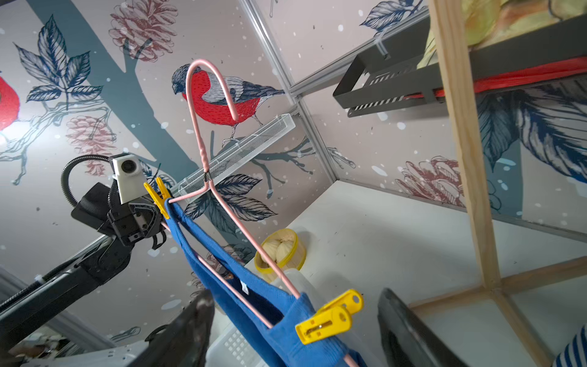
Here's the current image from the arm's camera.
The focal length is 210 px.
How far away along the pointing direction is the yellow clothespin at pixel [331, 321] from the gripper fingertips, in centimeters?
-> 1.8 centimeters
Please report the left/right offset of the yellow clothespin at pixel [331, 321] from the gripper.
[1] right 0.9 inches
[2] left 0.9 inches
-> 1
